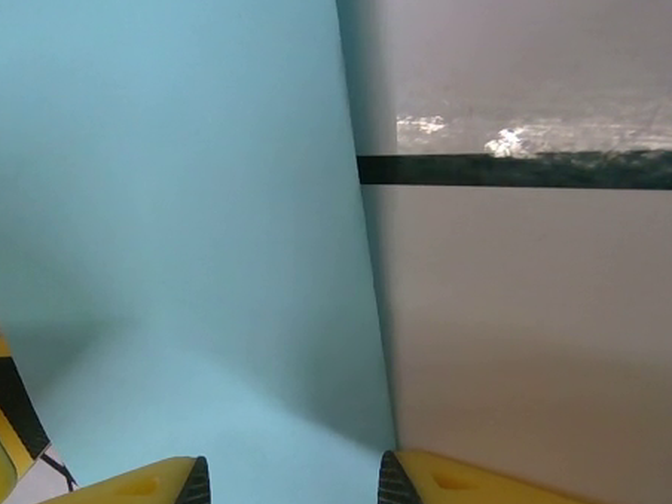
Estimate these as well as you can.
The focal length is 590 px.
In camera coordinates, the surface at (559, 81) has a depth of 7 centimetres.
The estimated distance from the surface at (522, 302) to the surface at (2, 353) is 13 centimetres.
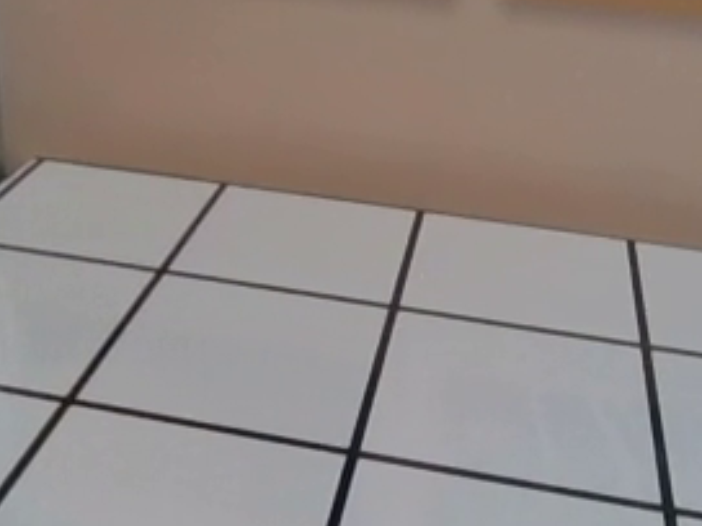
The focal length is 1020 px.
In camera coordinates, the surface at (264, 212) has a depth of 50 centimetres.
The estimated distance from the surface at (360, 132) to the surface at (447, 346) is 16 centimetres.
